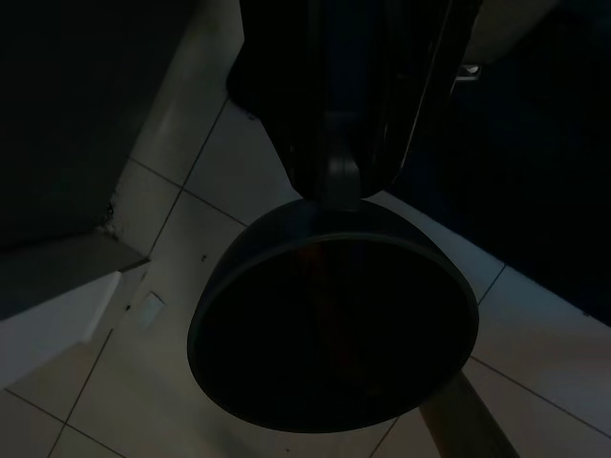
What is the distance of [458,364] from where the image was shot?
4.09 inches

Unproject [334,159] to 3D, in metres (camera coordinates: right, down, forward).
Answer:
(0.006, -0.015, 0.078)

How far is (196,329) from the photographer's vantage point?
9.1cm

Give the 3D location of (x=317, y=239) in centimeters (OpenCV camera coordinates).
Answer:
(0.2, 0.1, 7.2)

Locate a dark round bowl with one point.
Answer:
[334, 329]

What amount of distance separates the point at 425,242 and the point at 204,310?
2.07 inches

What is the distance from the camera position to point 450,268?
0.275 feet

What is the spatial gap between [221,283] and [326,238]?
0.027m

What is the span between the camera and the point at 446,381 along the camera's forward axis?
109mm

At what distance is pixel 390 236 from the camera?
0.075 meters

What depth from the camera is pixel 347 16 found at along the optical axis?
0.252ft

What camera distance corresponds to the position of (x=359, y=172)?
0.261ft

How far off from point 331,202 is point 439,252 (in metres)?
0.027

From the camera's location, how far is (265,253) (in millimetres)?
76
